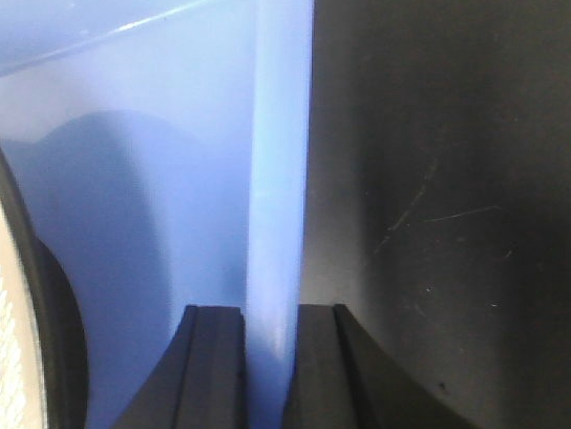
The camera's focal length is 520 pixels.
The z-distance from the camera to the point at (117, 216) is 0.176 m.
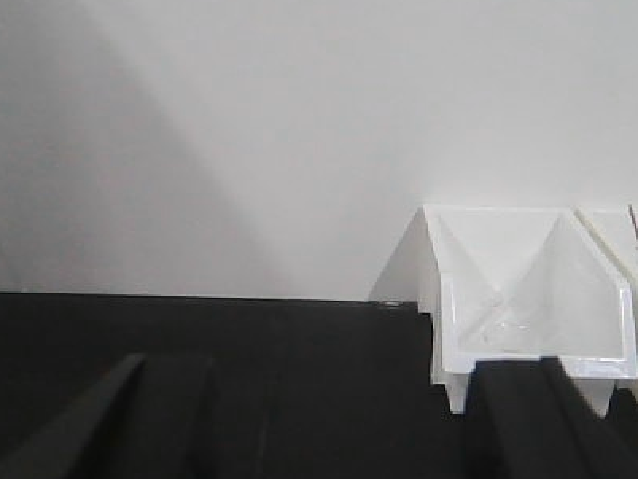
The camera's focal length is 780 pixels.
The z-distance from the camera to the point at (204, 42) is 0.758 m.
